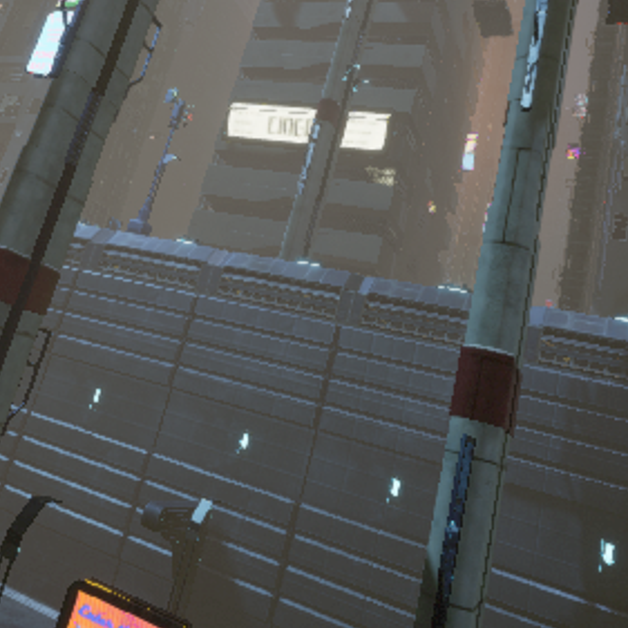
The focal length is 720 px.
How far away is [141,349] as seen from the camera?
93.6 feet

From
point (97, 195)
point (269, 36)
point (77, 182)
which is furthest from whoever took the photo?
point (97, 195)

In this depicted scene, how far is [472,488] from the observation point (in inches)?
455

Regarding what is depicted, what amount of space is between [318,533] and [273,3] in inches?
1331

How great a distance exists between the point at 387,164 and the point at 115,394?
803 inches

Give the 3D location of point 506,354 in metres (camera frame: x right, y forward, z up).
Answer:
(2.98, 11.81, -0.51)

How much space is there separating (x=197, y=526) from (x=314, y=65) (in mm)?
30183

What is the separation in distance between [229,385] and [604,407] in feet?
40.9

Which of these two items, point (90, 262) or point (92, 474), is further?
point (90, 262)

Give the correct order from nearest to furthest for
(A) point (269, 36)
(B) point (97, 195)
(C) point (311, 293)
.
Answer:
(C) point (311, 293) < (A) point (269, 36) < (B) point (97, 195)

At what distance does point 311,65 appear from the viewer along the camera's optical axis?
4257cm

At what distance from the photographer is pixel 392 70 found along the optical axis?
41307 mm

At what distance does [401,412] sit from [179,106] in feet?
57.3

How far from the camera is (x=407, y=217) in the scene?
42.8 m

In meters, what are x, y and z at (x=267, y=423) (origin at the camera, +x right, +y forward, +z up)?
(-1.76, 26.51, -3.61)

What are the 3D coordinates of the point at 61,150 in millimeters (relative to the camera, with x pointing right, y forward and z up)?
(-6071, 16337, 3927)

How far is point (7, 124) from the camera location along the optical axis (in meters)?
53.7

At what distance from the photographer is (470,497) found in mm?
11530

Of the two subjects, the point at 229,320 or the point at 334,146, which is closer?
the point at 229,320

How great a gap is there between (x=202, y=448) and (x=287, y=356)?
14.8ft

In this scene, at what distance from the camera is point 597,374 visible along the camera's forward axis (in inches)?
942

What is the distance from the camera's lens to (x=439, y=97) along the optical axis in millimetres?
45128
